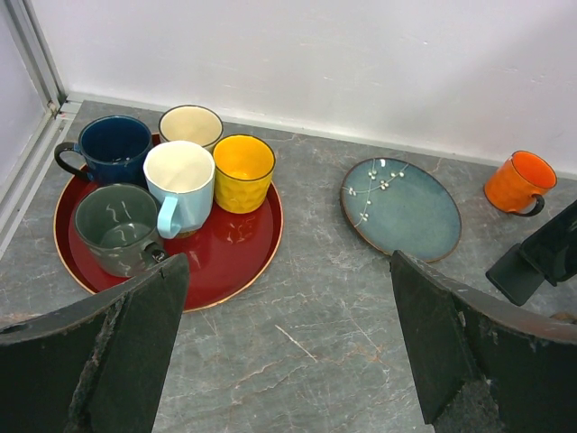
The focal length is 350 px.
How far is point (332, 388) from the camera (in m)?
0.428
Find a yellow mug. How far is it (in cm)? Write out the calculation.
Location: (245, 161)
Edges: (244, 135), (244, 213)
Apparent size = 213 - 135 = 78 px
Actual size ~ 11.2 cm
Distance from the camera = focal length * actual size / apparent size = 350 * 11.2 / 78 = 50.3 cm
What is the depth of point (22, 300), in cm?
41.0
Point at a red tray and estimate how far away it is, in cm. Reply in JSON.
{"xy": [233, 248], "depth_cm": 50.1}
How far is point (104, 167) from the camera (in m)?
0.436
